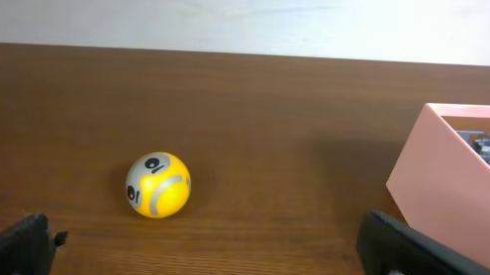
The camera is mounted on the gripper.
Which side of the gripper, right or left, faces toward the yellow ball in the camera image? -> Left.
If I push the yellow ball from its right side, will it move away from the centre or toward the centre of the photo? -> Away from the centre.
